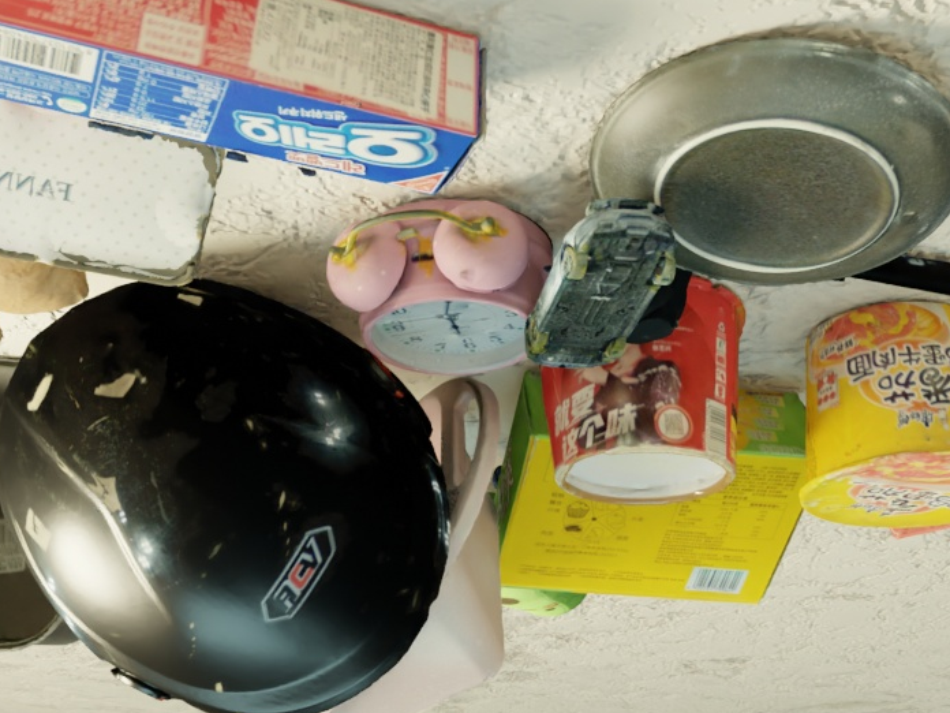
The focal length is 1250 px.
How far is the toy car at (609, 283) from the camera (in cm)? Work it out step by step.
Edge pixels: (655, 205), (543, 366)
Real span ≈ 10.1 cm
Apparent span = √((655 - 543)² + (366 - 205)²) = 196 px
Depth = focal length × real span / apparent span = 1250 × 10.1 / 196 = 64.4 cm
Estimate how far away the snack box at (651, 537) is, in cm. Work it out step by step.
Edge pixels: (498, 484), (801, 482)
Real span ≈ 21.9 cm
Apparent span = √((801 - 498)² + (484 - 482)²) = 303 px
Depth = focal length × real span / apparent span = 1250 × 21.9 / 303 = 90.3 cm
